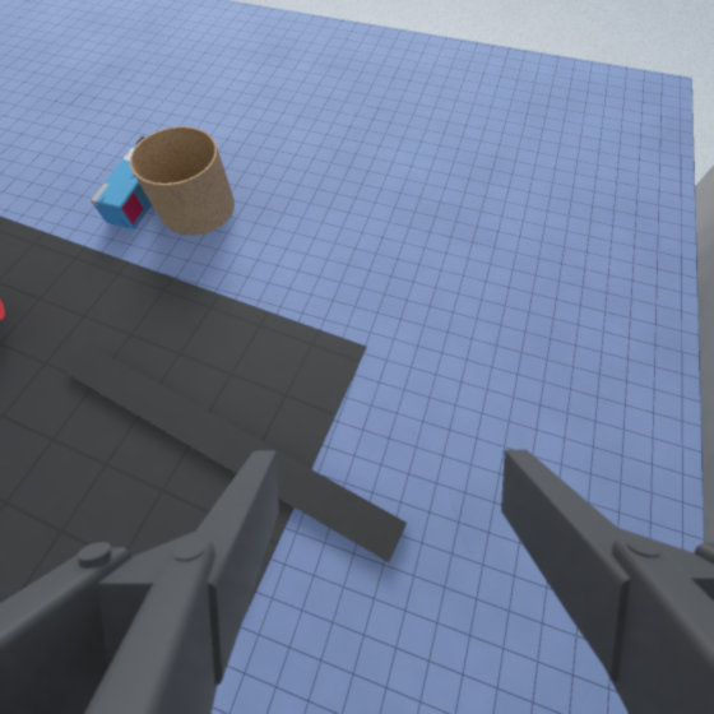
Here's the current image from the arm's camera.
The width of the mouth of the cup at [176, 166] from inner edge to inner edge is 0.051 metres.
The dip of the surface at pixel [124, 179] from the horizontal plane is 0°.
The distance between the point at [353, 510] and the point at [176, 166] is 0.260 metres.
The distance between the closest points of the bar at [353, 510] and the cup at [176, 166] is 0.096 metres.
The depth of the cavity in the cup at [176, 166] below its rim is 0.040 metres.
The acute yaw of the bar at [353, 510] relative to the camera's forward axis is 60°.
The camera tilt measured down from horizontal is 63°.
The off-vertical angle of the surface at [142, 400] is 90°.
